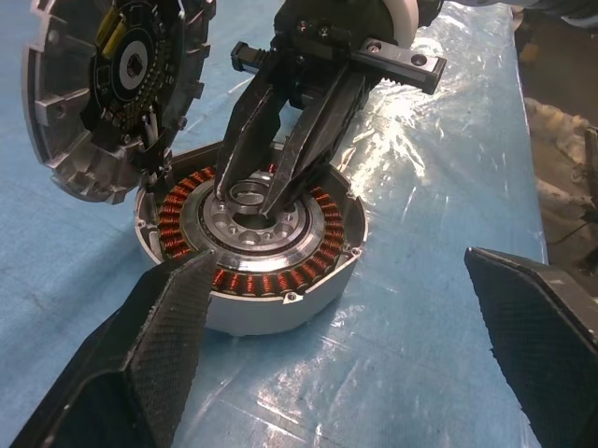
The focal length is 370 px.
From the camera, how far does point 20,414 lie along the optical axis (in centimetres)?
10.8

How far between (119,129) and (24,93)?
0.037m

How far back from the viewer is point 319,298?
0.425ft

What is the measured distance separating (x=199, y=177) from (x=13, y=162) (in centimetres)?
10.7

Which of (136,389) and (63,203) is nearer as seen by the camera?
(136,389)

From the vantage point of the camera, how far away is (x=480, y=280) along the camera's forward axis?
3.59 inches

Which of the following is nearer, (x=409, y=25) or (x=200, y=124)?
(x=409, y=25)

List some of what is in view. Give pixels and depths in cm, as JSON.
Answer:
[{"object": "dark circuit board", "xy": [140, 64], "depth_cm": 11.5}]

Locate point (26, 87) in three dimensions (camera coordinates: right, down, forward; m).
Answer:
(-0.058, -0.030, 0.078)

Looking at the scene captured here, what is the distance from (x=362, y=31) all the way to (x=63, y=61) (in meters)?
0.106

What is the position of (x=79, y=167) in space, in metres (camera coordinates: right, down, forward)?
(-0.061, -0.016, 0.101)

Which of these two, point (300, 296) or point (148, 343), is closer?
point (148, 343)

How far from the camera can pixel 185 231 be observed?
0.437ft

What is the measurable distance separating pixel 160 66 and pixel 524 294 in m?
0.127

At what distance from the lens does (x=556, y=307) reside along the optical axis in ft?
0.217

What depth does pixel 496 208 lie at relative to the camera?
223mm

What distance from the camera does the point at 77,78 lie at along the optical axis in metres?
0.090

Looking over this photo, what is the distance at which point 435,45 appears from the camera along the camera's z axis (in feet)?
1.406
